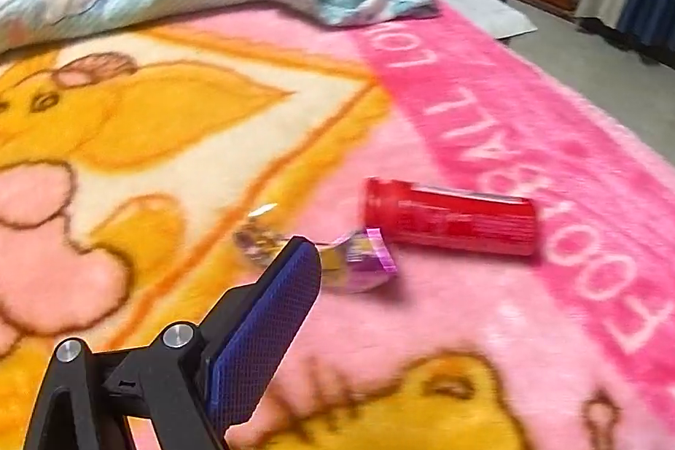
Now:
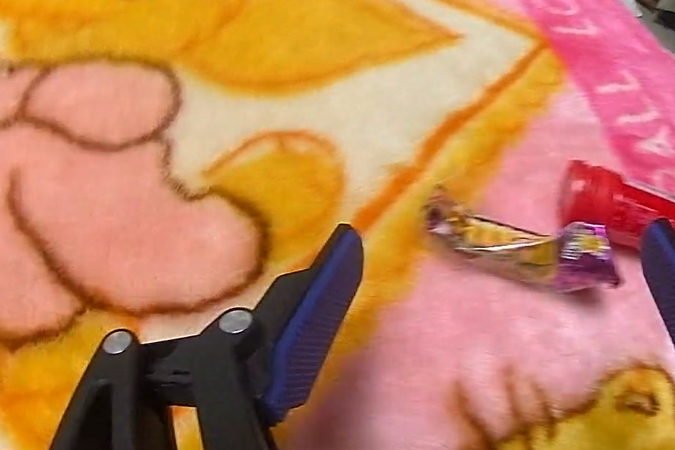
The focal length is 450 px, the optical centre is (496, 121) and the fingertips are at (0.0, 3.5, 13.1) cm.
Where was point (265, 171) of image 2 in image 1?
[131, 226]
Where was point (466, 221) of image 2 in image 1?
[275, 242]
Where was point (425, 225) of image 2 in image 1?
[240, 249]
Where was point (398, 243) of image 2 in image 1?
[223, 266]
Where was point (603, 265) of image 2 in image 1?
[378, 262]
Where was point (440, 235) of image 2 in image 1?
[250, 255]
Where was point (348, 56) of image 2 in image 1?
[196, 129]
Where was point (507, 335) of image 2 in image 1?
[312, 332]
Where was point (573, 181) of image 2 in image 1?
[368, 196]
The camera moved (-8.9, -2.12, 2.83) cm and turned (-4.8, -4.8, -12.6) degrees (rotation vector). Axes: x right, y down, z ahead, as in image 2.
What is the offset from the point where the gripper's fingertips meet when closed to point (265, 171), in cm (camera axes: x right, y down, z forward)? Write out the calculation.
Match in image 1: (131, 226)
Lens distortion: too large to triangulate
Depth ≈ 16.2 cm
Right of the camera ≈ -9.2 cm
Down from the camera ≈ 2.0 cm
Offset = (right, down, depth) - fingertips = (-9.2, 2.0, 16.2) - (0.0, 3.5, 13.1) = (-9.2, -1.5, 3.1) cm
Between the fingers? no
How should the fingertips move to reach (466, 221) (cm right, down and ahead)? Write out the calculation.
Match in image 1: (275, 242)
Lens distortion: too large to triangulate
Depth ≈ 17.9 cm
Right of the camera = (x - centre x) * depth / focal length = (466 - 496) * 17.9 / 450 = -1.2 cm
Down from the camera = (y - centre y) * depth / focal length = (221 - 121) * 17.9 / 450 = 4.0 cm
Offset = (right, down, depth) - fingertips = (-1.2, 4.0, 17.9) - (0.0, 3.5, 13.1) = (-1.2, 0.5, 4.8) cm
Between the fingers? no
